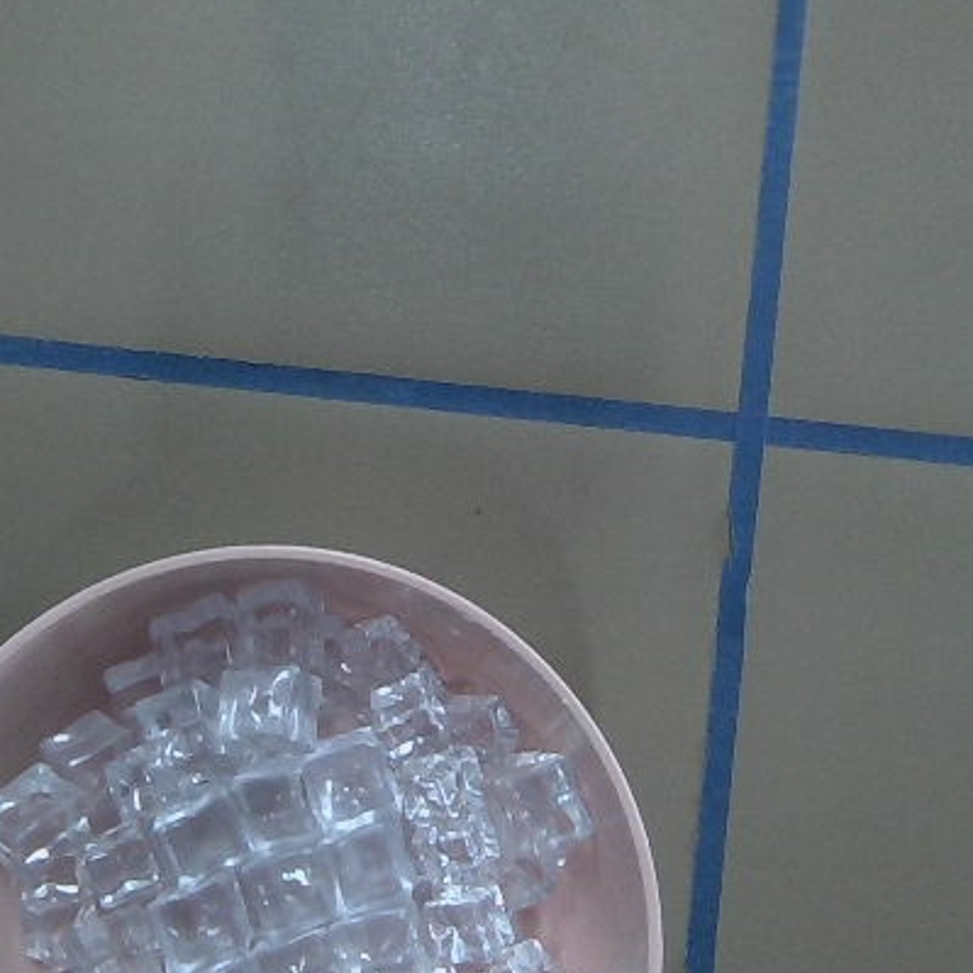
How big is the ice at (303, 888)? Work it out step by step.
Physical span ≈ 2.6 cm
Opposite edges: (247, 905), (334, 880)
Span in the image = sqrt((334 - 247)^2 + (905 - 880)^2) = 91 px
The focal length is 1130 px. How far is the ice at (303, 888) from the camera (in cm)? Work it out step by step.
Depth = focal length * physical span / span in the image = 1130 * 2.6 / 91 = 32.3 cm
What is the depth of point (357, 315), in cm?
39.1
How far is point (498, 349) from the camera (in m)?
0.390
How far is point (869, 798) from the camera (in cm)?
38.3
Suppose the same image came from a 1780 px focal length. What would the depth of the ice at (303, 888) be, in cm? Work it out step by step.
Depth = focal length * physical span / span in the image = 1780 * 2.6 / 91 = 50.9 cm
